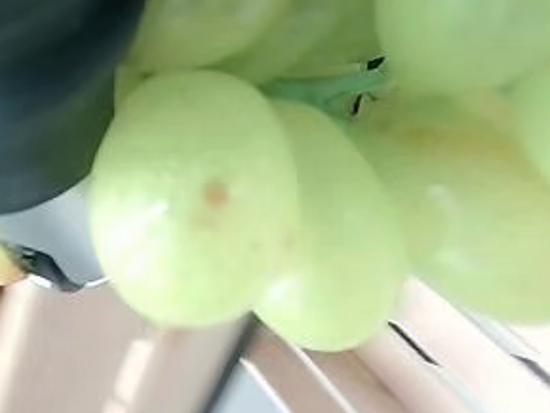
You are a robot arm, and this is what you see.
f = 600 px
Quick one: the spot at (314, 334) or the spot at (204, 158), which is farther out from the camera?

The spot at (314, 334).

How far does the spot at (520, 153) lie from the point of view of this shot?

~9.0 centimetres.

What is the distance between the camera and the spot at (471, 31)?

~7.4 centimetres.

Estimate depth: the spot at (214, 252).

~7.1 centimetres.

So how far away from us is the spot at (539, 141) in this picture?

~8.3 centimetres.

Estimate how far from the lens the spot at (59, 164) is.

~6.9 centimetres.

